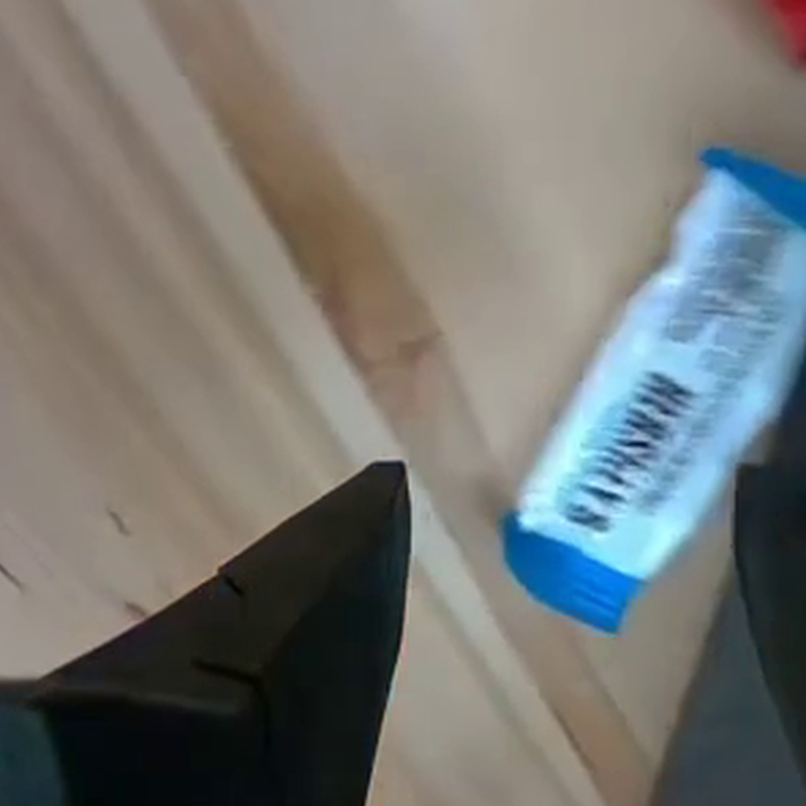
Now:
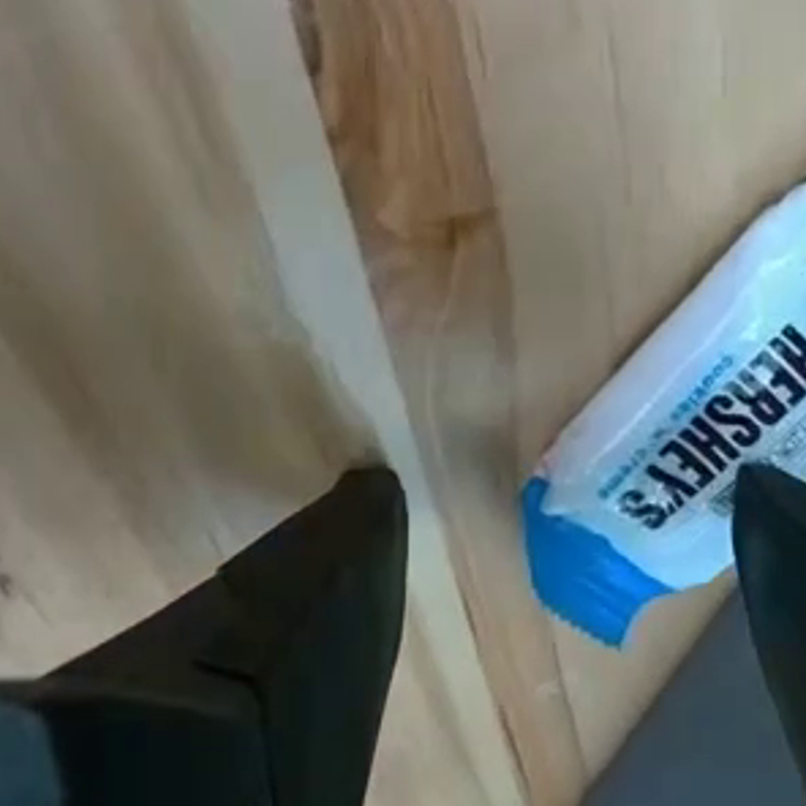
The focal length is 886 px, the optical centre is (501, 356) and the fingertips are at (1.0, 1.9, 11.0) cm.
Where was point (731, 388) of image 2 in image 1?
[628, 422]
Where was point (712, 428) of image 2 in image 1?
[622, 452]
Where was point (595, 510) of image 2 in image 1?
[556, 525]
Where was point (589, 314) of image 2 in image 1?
[523, 389]
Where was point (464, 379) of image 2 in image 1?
[447, 446]
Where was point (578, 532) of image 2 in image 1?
[550, 542]
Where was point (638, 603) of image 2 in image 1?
[620, 595]
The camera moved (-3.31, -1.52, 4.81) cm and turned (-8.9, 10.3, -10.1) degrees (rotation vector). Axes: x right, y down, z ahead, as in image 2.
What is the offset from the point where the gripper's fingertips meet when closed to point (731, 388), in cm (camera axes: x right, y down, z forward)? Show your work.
In image 1: (628, 422)
Lens distortion: small
With the camera's turn undone = (628, 422) rotated by (8.9, -10.3, 10.1) degrees = (467, 292)
Disparity in x = 467 − 731 = -264 px
Pixels from centre = 467 − 501 = -34 px
Depth = (focal length × move right − pixels from centre × move ahead) ÷ disparity = (886 × (-3.31) − (-34) × 4.81) ÷ (-264) = (-2932.66 − (-163.54)) ÷ (-264) = -2769.12 ÷ (-264) = 10.5 cm
Right of the camera = (x − centre x) × depth ÷ focal length = (731 − 501) × 10.5 ÷ 886 = 2.7 cm
Down from the camera = (y − centre y) × depth ÷ focal length = (388 − 356) × 10.5 ÷ 886 = 0.4 cm
Offset = (right, down, depth) − fingertips = (2.7, 0.4, 10.5) − (1.0, 1.9, 11.0) = (1.7, -1.5, -0.5) cm
Is that point where the fingertips would close? maybe
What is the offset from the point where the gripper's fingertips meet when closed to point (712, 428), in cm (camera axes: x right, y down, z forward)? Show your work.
In image 1: (622, 452)
Lens distortion: small
With the camera's turn undone = (622, 452) rotated by (8.9, -10.3, 10.1) degrees = (456, 320)
Disparity in x = 456 − 712 = -256 px
Pixels from centre = 456 − 501 = -45 px
Depth = (focal length × move right − pixels from centre × move ahead) ÷ disparity = (886 × (-3.31) − (-45) × 4.81) ÷ (-256) = (-2932.66 − (-216.45)) ÷ (-256) = -2716.21 ÷ (-256) = 10.6 cm
Right of the camera = (x − centre x) × depth ÷ focal length = (712 − 501) × 10.6 ÷ 886 = 2.5 cm
Down from the camera = (y − centre y) × depth ÷ focal length = (428 − 356) × 10.6 ÷ 886 = 0.9 cm
Offset = (right, down, depth) − fingertips = (2.5, 0.9, 10.6) − (1.0, 1.9, 11.0) = (1.5, -1.0, -0.4) cm
Is that point where the fingertips would close? maybe
